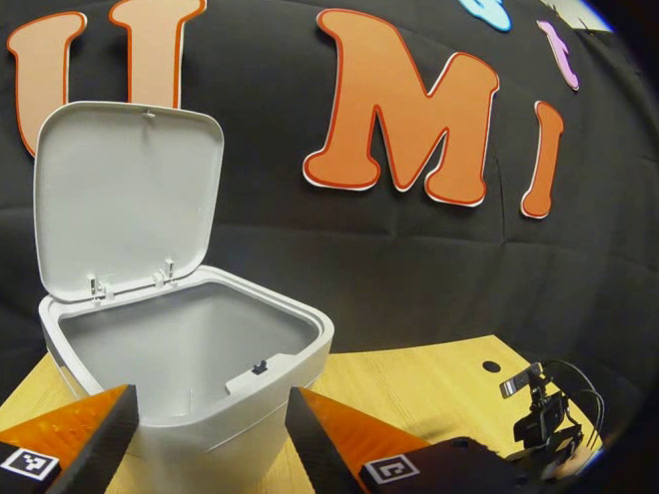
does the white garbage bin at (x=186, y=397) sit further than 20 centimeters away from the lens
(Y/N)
Y
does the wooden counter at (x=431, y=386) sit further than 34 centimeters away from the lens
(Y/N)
Y
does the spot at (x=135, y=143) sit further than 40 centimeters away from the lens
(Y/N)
N
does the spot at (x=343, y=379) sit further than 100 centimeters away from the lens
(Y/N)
N
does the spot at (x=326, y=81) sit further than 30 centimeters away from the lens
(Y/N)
Y
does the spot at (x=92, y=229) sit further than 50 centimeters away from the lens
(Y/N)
N
